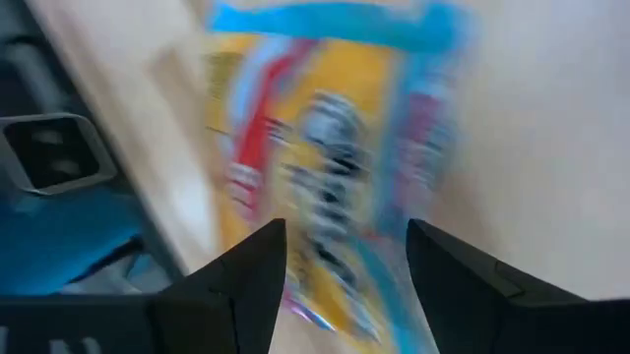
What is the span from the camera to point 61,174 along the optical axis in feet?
0.57

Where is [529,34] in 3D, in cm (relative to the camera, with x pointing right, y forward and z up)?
(7.4, 11.2, 5.2)

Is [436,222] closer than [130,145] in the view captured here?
Yes

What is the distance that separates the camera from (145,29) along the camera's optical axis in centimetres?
17.2

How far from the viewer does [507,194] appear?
0.13m

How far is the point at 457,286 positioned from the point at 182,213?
0.17m

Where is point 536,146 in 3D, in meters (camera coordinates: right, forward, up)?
(0.082, 0.120, 0.013)

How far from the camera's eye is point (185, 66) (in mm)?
169

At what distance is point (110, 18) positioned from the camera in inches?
7.03

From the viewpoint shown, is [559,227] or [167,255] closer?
[559,227]

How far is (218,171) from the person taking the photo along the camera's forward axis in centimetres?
17.9

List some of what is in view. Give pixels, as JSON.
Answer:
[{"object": "blue-pink packet", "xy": [334, 168]}]

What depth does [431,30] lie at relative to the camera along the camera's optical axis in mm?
123

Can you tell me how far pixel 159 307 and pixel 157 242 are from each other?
20.1cm

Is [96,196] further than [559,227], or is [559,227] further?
[96,196]

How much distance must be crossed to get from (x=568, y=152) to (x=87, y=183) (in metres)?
0.24

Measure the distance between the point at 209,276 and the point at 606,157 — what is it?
0.451 feet

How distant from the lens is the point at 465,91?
124 millimetres
